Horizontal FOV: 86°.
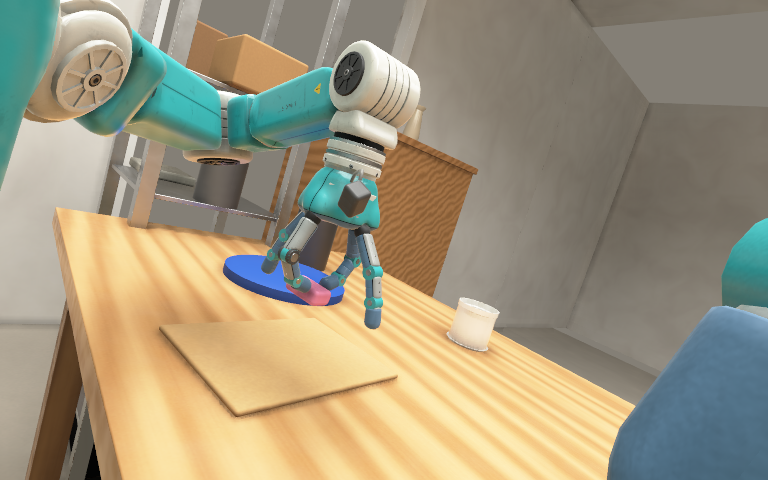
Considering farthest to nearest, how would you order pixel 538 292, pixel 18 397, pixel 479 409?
pixel 538 292 → pixel 18 397 → pixel 479 409

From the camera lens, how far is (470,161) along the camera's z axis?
334.4 centimetres

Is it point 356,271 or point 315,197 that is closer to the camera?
point 315,197

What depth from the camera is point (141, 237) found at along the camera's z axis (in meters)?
0.91

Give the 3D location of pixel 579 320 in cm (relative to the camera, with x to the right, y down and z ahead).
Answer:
(255.3, 105.1, 542.2)

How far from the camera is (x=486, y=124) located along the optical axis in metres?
3.34

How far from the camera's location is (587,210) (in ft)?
16.24

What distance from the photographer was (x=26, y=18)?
171mm

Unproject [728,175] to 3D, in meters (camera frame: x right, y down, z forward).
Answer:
(3.756, -0.703, 4.527)

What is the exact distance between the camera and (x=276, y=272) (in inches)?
34.13

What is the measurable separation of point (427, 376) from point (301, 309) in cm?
26.6

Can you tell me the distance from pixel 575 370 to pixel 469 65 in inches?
107.76

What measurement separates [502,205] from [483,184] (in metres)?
0.39

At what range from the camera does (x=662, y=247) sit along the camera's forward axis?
15.986 ft

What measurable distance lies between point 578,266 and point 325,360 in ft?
17.43

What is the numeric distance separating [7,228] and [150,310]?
1.61 m

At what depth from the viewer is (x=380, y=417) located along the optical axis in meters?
0.48

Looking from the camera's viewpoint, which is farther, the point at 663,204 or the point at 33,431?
the point at 663,204

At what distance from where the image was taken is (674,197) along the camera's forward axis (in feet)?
15.94

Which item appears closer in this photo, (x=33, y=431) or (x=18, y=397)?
(x=33, y=431)

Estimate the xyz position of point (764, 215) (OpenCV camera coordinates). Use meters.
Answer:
(3.910, -0.252, 4.266)

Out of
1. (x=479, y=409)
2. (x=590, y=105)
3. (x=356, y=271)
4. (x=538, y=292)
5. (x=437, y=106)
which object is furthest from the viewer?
(x=538, y=292)

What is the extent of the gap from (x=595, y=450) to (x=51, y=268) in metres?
2.12
